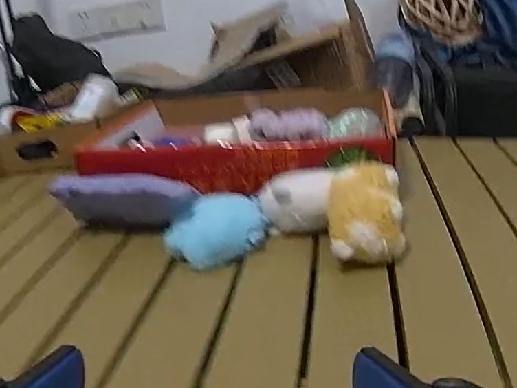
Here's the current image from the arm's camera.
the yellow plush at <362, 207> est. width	5.7cm
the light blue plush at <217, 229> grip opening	8.5cm
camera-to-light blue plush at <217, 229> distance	41.4cm
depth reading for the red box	48.9cm
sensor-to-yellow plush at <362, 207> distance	36.5cm
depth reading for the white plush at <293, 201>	41.8cm
